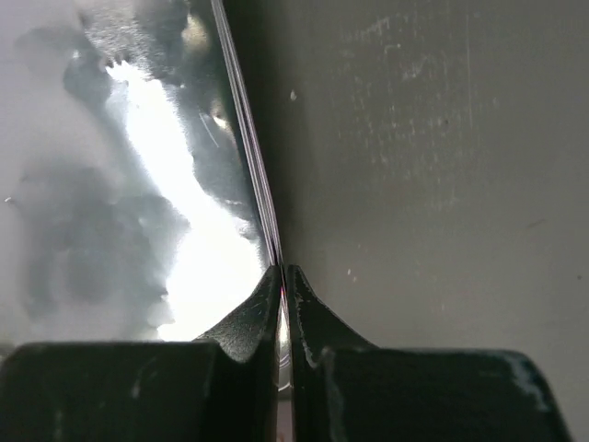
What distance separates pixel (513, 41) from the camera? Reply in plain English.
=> Its depth is about 12.1 centimetres.
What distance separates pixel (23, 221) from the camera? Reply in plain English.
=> Its depth is about 15.7 centimetres.
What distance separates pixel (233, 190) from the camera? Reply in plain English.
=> Its depth is about 14.6 centimetres.
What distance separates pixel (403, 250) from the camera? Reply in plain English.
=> Its depth is about 16.4 centimetres.
